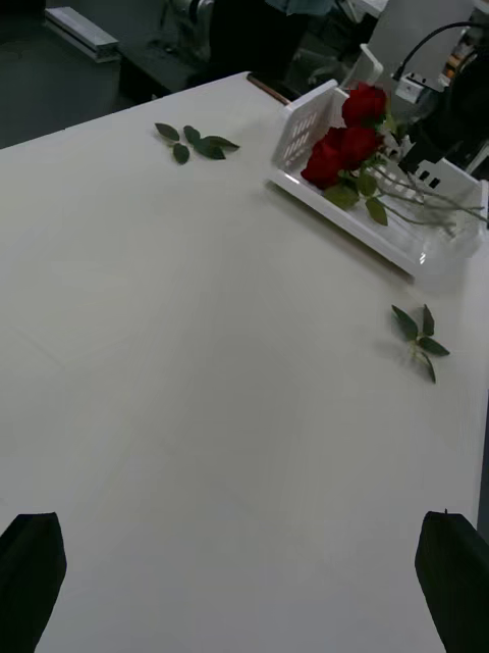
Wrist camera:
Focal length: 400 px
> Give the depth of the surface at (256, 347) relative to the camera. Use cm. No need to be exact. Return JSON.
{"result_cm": 47}
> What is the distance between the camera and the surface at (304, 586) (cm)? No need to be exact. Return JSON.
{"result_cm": 34}
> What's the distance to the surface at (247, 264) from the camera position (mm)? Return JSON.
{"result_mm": 550}
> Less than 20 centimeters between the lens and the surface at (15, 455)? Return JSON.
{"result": false}
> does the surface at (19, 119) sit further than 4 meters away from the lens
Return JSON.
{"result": false}
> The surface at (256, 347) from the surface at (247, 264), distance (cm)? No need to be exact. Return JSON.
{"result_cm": 14}
